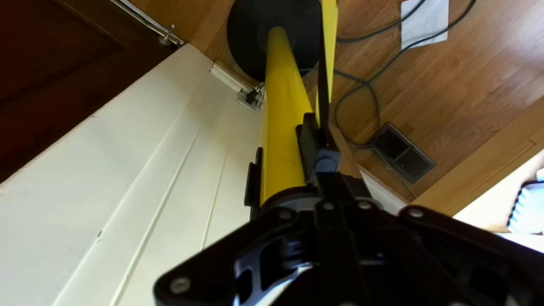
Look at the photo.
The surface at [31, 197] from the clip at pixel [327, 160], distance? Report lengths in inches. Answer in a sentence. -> From the surface at [31, 197] to the clip at pixel [327, 160] it is 14 inches.
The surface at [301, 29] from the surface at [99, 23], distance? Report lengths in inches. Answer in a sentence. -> From the surface at [301, 29] to the surface at [99, 23] it is 25 inches.
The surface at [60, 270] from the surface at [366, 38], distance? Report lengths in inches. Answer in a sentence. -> From the surface at [60, 270] to the surface at [366, 38] it is 45 inches.
